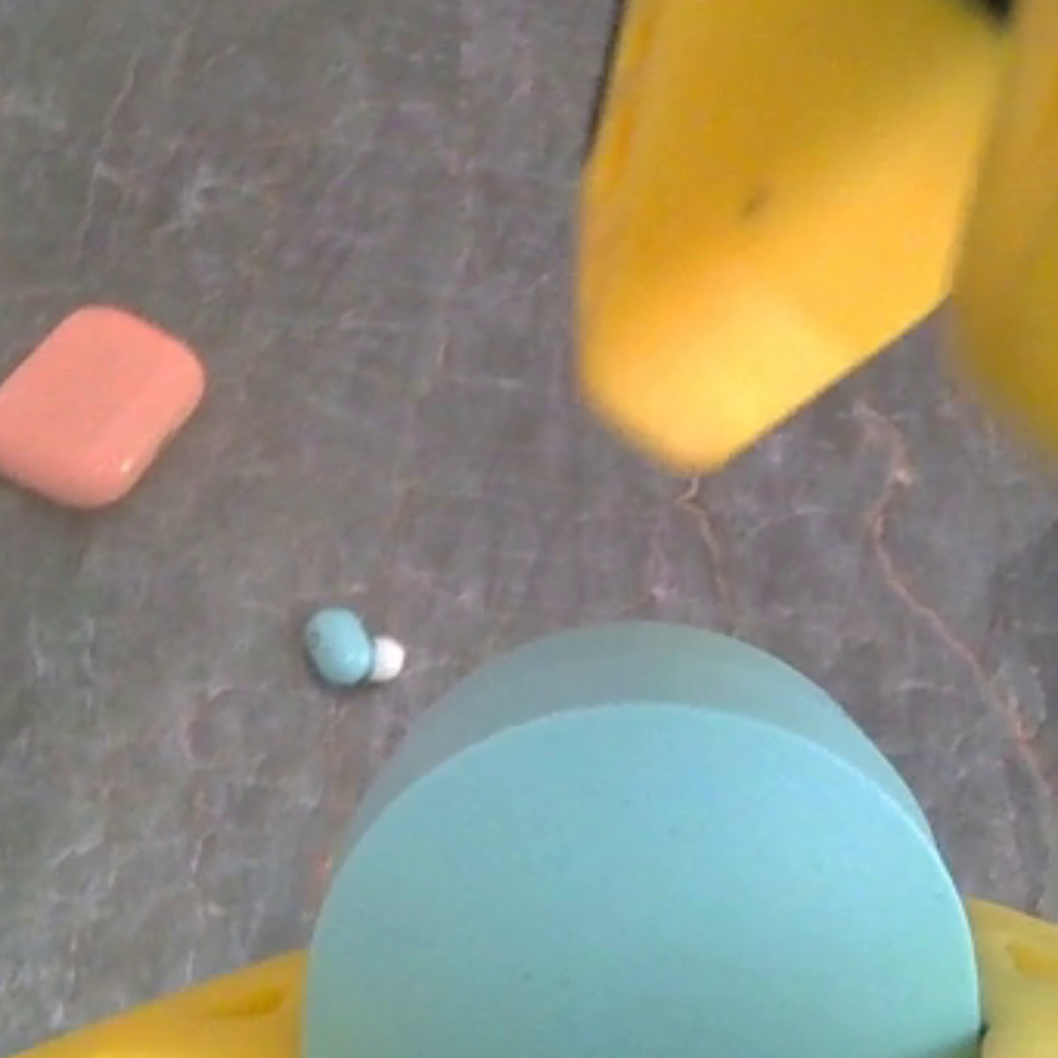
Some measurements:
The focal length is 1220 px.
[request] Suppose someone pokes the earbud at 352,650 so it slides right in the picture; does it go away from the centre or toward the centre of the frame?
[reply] toward the centre
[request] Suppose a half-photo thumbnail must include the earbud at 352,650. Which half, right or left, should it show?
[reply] left
